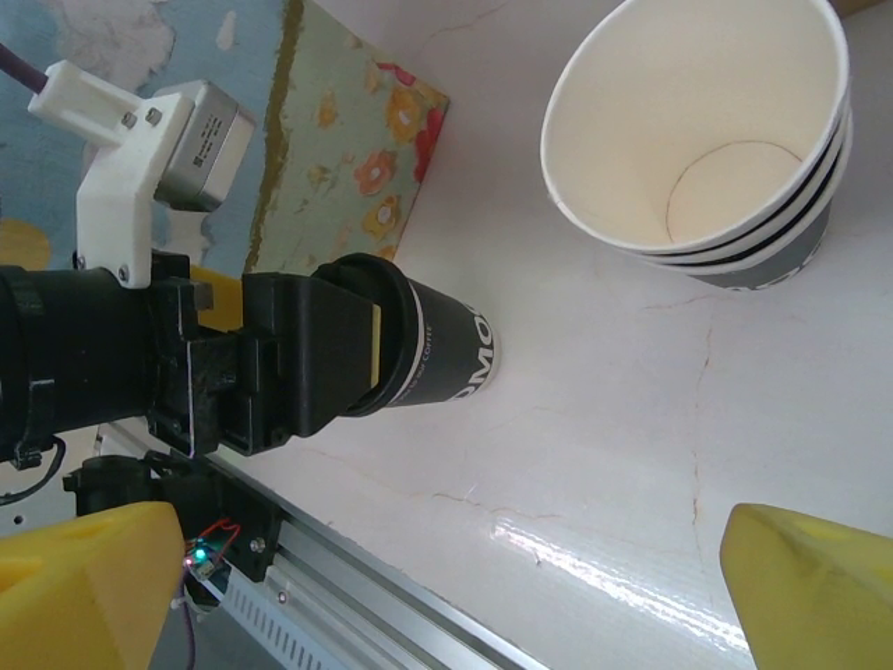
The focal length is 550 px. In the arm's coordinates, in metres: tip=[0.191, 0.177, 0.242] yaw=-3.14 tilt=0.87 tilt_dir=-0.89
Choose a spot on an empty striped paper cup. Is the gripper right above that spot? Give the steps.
Empty striped paper cup: at (712, 141)
Going straight down, the gripper lands at: (723, 465)
Error right in the picture ≈ 0.016 m
Error up in the picture ≈ 0.146 m
Picture right, in the arm's axes = (cos(yaw), sin(yaw)) = (cos(-3.14), sin(-3.14)) = (-1.000, -0.002)
Picture up, in the arm's axes = (-sin(yaw), cos(yaw)) = (0.002, -1.000)
Move = error right × picture right + error up × picture up = 0.016 × (-1.000, -0.002) + 0.146 × (0.002, -1.000) = (-0.016, -0.146) m
Goal = tip + move = (0.191, 0.177) + (-0.016, -0.146) = (0.175, 0.031) m
Distance to move = √((-0.016)² + (-0.146)²) = 0.147 m
Lined up (within 0.02 m)? 0.147 ≥ 0.02, so no
